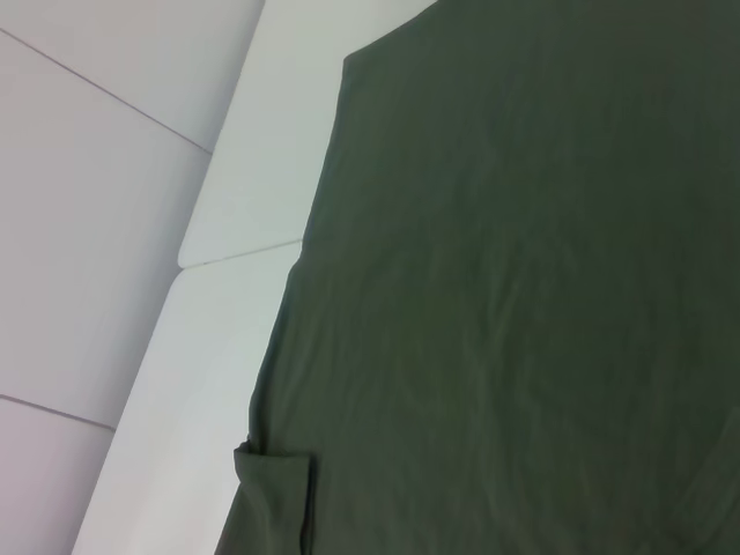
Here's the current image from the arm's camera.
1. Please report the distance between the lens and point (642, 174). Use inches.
Approximately 16.1 inches.
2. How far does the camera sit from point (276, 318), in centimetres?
About 64.7 centimetres.
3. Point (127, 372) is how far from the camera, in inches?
I'd estimate 34.9 inches.
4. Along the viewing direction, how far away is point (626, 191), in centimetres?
That's 41.1 centimetres.
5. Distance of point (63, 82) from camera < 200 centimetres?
Yep
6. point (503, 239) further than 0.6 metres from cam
Nope
